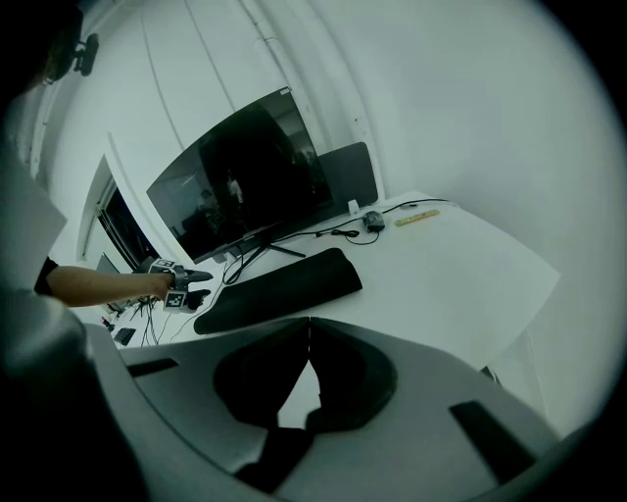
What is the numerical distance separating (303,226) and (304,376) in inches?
19.95

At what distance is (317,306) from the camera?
30.1 centimetres

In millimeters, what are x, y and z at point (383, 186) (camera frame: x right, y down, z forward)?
(319, -267, 594)

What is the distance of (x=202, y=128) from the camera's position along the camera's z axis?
46.0 centimetres

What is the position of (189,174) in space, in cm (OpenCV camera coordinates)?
(-39.2, -23.4, 36.7)

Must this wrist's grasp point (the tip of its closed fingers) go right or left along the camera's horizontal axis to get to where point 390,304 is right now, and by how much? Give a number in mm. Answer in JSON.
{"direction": "right", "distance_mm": 151}

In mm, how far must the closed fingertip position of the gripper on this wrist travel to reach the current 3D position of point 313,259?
331

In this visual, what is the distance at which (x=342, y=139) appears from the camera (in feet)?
1.740

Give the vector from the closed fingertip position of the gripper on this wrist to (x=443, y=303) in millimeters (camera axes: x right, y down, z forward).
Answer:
(235, 45, 91)

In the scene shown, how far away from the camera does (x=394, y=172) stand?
1.885ft

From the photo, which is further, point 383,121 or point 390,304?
point 383,121

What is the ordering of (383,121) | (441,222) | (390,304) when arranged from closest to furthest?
(390,304)
(441,222)
(383,121)

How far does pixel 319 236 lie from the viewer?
1.769 feet

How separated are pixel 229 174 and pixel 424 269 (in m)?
0.562

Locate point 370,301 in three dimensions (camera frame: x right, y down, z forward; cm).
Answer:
(11.4, 10.6, 26.5)

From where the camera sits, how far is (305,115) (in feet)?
1.463

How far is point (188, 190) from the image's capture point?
1.289 ft

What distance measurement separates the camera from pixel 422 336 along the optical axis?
0.176m

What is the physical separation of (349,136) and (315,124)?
0.487 feet

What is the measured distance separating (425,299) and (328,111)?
70.2 cm

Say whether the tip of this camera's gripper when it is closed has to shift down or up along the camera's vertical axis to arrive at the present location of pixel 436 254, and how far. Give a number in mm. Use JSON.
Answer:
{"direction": "up", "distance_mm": 35}

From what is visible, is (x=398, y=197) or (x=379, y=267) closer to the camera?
(x=379, y=267)

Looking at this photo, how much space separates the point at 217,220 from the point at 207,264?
41.9 cm

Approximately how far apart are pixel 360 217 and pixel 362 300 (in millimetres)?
355

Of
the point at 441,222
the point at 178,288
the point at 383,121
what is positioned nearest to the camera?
the point at 178,288

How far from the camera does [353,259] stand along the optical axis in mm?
379

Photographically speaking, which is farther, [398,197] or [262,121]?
[398,197]
